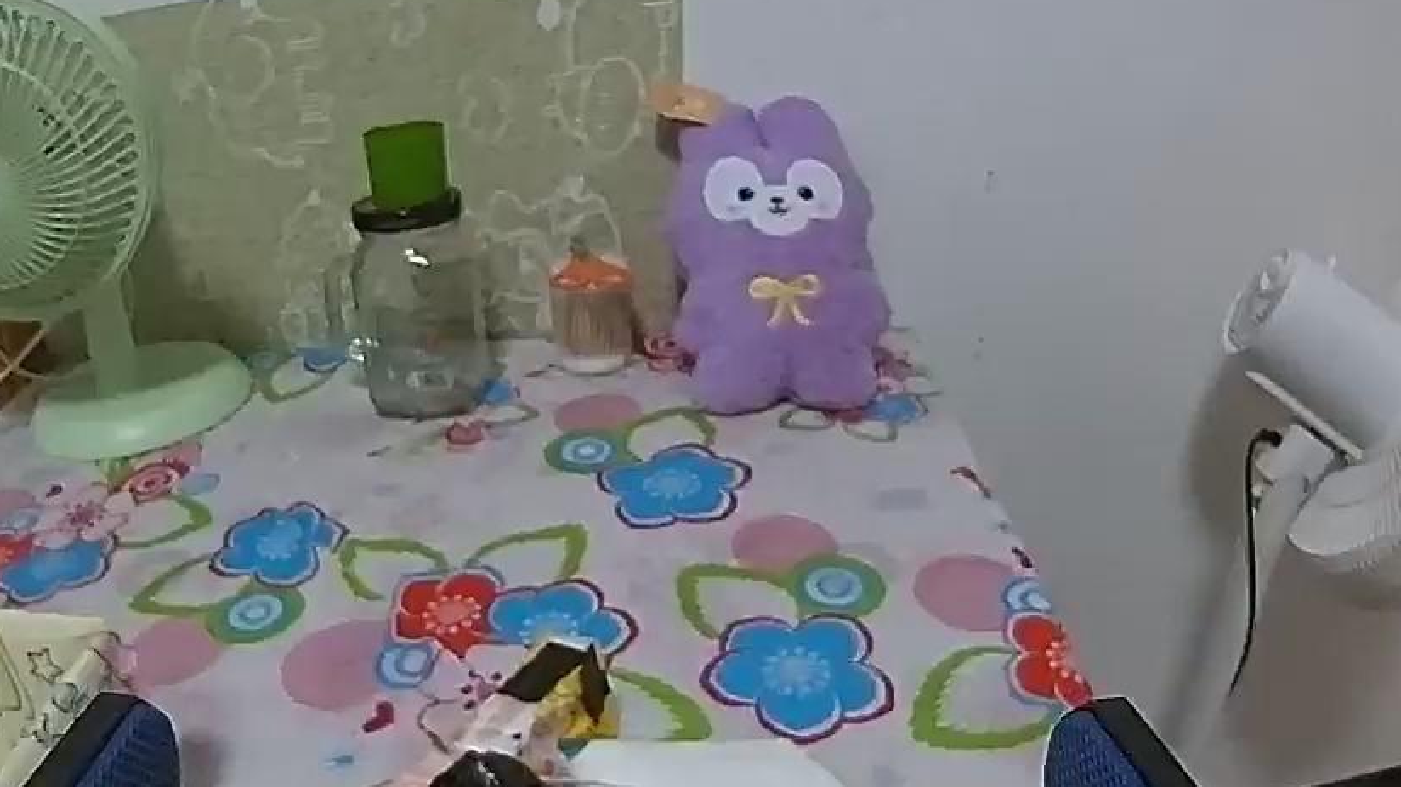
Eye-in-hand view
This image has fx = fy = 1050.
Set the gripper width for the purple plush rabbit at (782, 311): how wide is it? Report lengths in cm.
12.3 centimeters
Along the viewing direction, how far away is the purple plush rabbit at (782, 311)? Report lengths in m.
0.637 meters
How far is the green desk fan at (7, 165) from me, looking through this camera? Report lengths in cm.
52.5 centimeters
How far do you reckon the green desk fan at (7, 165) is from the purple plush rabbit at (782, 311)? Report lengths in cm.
47.5 centimeters
